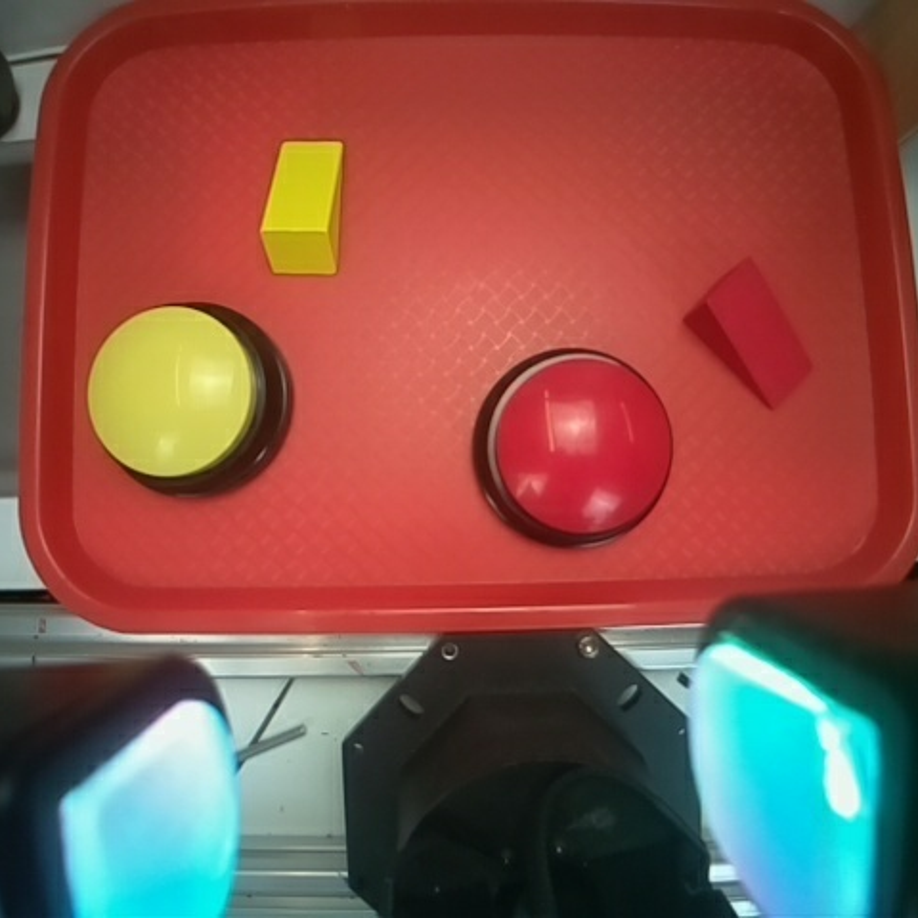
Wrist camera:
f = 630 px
[request] A guess about which side of the yellow button at column 173, row 394 the red wedge block at column 750, row 327 is on turned out correct. Which side was guessed, left or right?
[reply] right
[request] Suppose the red dome button at column 578, row 442 is pushed on its right side, camera view. Does it slide toward the yellow button at column 173, row 394?
[reply] yes
[request] In this photo, which edge of the red dome button at column 578, row 442 faces toward the red wedge block at column 750, row 327: left or right?
[reply] right
